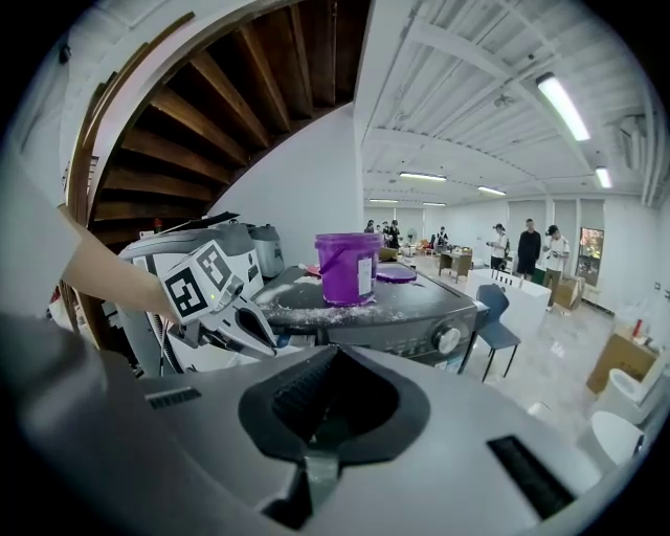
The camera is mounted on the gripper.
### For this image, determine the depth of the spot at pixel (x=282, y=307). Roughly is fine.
0.4 meters

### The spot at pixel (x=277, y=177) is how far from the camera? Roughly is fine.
1.5 meters

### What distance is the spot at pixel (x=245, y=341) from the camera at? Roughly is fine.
0.2 meters

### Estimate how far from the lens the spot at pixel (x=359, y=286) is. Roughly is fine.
0.4 meters

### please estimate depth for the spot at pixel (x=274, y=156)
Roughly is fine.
1.4 meters

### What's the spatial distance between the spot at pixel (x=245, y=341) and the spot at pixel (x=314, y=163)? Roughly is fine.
1.8 meters

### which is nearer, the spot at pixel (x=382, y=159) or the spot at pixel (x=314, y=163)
The spot at pixel (x=314, y=163)

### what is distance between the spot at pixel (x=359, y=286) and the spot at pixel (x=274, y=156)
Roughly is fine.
1.8 meters

